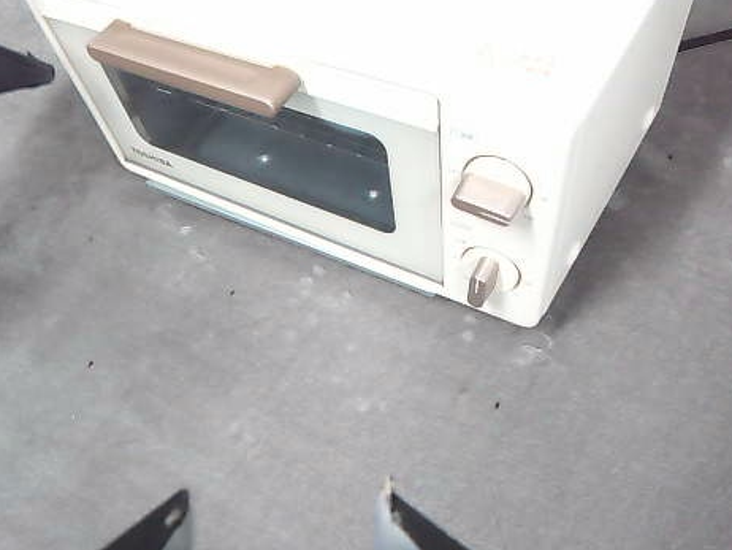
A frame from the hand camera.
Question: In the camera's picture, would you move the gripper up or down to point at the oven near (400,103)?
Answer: up

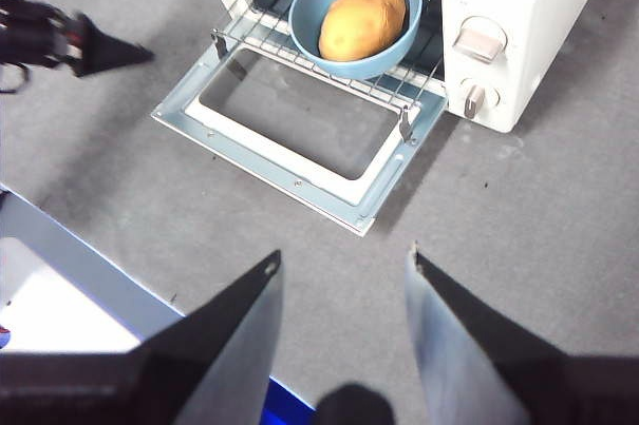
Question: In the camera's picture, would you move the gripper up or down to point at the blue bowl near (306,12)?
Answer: up

